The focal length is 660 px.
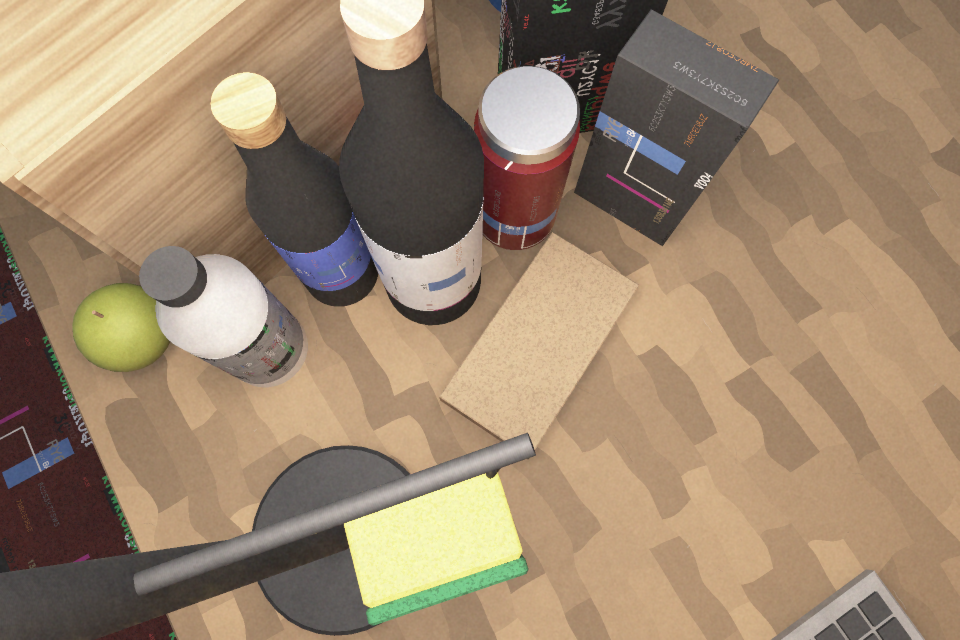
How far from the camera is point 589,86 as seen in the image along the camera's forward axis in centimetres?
49.8

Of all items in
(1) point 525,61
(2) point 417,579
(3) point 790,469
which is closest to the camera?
(2) point 417,579

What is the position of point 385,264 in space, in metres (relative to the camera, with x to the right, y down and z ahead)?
(-0.058, -0.034, 0.404)

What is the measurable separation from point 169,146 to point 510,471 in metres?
0.308

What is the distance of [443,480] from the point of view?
0.158 m

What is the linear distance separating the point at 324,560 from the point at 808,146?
1.662ft

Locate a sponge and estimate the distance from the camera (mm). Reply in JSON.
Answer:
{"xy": [435, 548], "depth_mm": 248}

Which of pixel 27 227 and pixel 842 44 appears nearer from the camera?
pixel 27 227

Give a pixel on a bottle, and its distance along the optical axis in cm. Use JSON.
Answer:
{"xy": [295, 193], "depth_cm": 36.1}

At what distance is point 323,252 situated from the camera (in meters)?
0.415

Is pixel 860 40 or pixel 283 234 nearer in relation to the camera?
pixel 283 234

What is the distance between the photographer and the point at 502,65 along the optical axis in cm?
53.6

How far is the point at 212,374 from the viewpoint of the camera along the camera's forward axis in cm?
50.5

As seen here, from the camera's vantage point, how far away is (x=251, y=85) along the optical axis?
1.009ft

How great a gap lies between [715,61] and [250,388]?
1.271 ft

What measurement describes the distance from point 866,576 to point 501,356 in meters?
0.295

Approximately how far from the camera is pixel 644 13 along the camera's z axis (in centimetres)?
43.0

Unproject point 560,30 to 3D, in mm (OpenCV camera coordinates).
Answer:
(52, -188, 431)

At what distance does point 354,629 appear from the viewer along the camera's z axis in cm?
44.5
